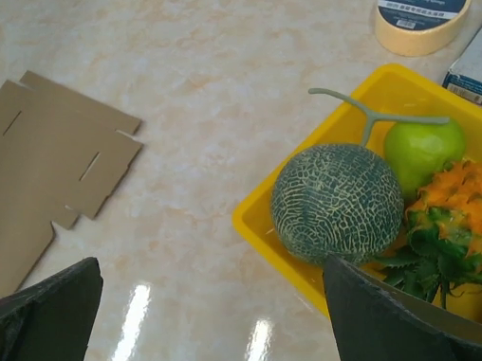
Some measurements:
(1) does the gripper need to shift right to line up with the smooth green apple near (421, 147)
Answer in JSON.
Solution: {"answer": true}
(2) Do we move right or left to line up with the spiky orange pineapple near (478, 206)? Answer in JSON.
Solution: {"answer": "right"}
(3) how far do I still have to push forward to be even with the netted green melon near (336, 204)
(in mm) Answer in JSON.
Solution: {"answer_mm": 115}
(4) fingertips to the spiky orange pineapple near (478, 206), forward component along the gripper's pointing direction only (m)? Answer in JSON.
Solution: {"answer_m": 0.106}
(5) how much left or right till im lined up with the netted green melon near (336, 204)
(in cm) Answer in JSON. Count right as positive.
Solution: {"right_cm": 9.5}
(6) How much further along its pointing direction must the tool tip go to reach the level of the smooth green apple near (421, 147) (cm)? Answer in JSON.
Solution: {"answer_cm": 19.1}
